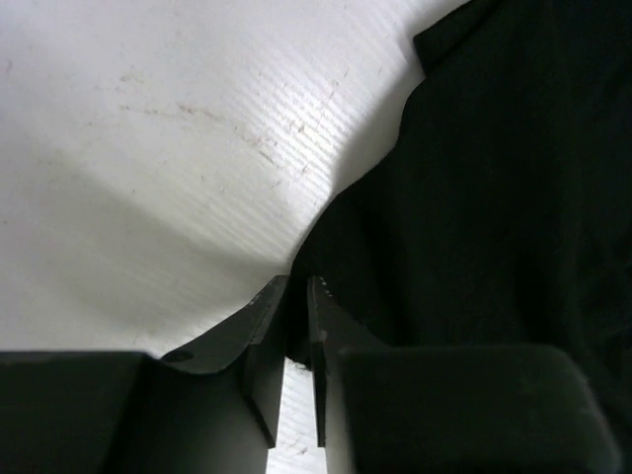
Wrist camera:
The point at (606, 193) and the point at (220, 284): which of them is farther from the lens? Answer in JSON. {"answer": "point at (606, 193)"}
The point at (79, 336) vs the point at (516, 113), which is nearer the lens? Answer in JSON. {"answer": "point at (79, 336)"}
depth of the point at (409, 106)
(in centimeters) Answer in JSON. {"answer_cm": 14.9}
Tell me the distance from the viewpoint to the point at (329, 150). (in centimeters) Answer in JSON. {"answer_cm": 14.5}
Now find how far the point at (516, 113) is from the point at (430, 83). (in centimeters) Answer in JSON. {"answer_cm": 4.3}
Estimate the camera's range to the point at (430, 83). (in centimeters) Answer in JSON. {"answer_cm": 14.8}
